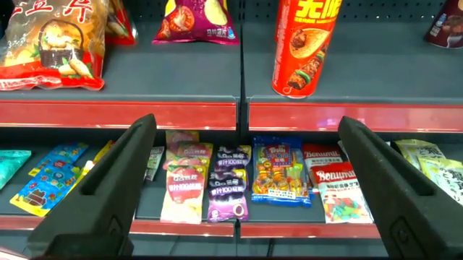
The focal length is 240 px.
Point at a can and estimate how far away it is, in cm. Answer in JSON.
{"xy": [309, 15], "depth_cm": 25.5}
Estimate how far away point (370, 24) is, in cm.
51.4
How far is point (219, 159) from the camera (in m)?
0.73
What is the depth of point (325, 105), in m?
0.31
